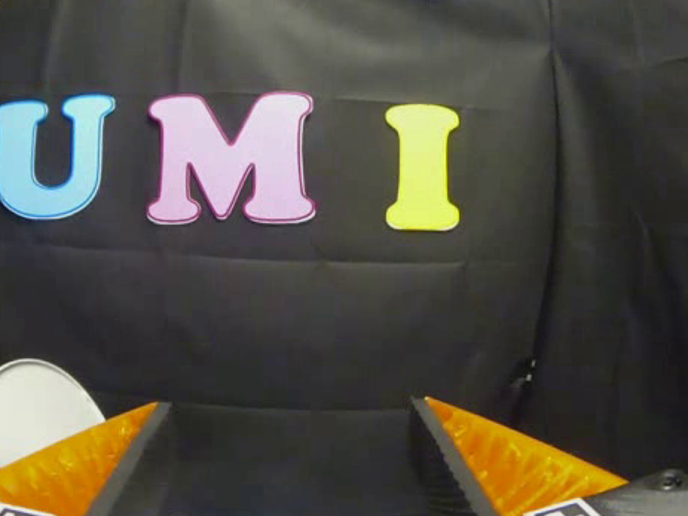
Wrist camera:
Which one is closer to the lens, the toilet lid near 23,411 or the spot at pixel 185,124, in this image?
The toilet lid near 23,411

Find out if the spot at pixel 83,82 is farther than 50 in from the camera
No

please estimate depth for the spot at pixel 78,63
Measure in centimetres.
Roughly 93.3 cm

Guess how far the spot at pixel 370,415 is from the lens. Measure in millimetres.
Roughly 1066 mm

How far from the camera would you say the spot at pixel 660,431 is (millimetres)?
Roughly 775 mm

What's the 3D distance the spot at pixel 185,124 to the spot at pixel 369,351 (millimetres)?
Roughly 699 mm

